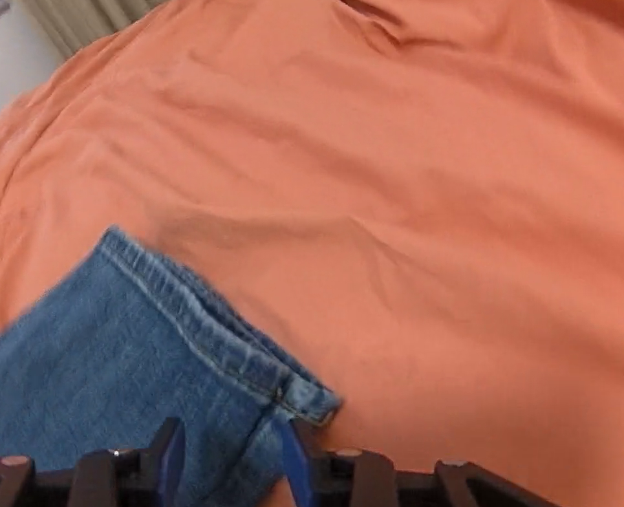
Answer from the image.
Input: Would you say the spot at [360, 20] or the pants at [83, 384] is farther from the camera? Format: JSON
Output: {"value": "spot at [360, 20]"}
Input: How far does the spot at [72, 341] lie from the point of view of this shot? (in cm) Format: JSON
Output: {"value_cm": 23.0}
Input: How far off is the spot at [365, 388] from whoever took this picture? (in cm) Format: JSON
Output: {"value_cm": 18.1}
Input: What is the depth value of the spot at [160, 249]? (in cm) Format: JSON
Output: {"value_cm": 26.0}
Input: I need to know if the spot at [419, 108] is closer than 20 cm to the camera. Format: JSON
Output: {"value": false}
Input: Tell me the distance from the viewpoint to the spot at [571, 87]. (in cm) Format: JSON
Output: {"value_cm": 24.7}
